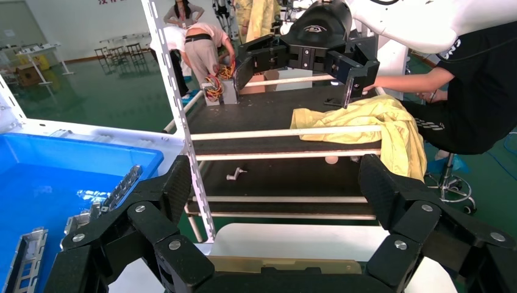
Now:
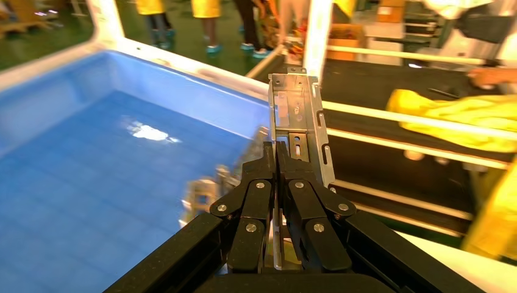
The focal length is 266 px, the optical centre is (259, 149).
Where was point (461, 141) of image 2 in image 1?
[343, 140]
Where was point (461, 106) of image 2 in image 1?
[339, 113]
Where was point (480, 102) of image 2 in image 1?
[352, 107]
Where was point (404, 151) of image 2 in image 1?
[324, 158]
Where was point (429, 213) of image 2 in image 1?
[348, 205]
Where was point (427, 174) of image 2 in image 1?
[345, 173]
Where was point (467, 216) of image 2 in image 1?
hidden
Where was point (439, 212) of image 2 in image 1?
[356, 202]
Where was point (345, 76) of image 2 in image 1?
[257, 107]
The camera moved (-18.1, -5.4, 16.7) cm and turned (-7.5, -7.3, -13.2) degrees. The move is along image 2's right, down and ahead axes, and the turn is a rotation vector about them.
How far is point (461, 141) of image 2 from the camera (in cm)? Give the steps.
Match in image 1: (343, 140)
Lens distortion: small
Without the rotation = (343, 140) rotated by (7.5, 7.3, 13.2) degrees = (387, 128)
Parallax in x = 387 - 461 = -74 px
Pixels from centre = 387 - 259 = 128 px
Depth = (focal length * move right - pixels from centre * move ahead) / parallax = (266 * (-18.1) - 128 * 16.7) / (-74) = (-4814.6 - 2137.6) / (-74) = -6952.2 / (-74) = 93.9 cm
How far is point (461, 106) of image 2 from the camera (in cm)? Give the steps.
Match in image 1: (339, 113)
Lens distortion: small
Without the rotation = (339, 113) rotated by (7.5, 7.3, 13.2) degrees = (391, 99)
Parallax in x = 391 - 461 = -70 px
Pixels from centre = 391 - 259 = 132 px
Depth = (focal length * move right - pixels from centre * move ahead) / parallax = (266 * (-18.1) - 132 * 16.7) / (-70) = (-4814.6 - 2204.4) / (-70) = -7019 / (-70) = 100.3 cm
